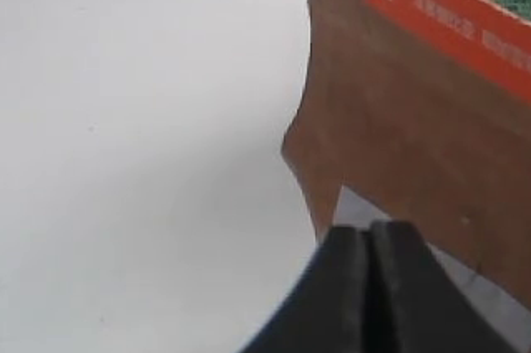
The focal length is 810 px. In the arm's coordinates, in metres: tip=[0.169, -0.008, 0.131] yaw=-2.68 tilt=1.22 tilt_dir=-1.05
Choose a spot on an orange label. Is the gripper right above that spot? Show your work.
Orange label: pixel (465, 38)
Going straight down, the gripper lands: below the image
Error right in the image ≈ 0.020 m
Error up in the image ≈ 0.067 m
Image right, in the arm's axes = (cos(yaw), sin(yaw)) = (cos(-2.68), sin(-2.68)) = (-0.895, -0.445)
Image up, in the arm's axes = (-sin(yaw), cos(yaw)) = (0.445, -0.895)
Move = error right × image right + error up × image up = 0.020 × (-0.895, -0.445) + 0.067 × (0.445, -0.895) = (0.012, -0.069) m
New position = tip + move = (0.169, -0.008) + (0.012, -0.069) = (0.181, -0.077) m
Length of the move = √(0.012² + (-0.069)²) = 0.070 m
Lined up (within 0.02 m)? 0.070 ≥ 0.02, so no
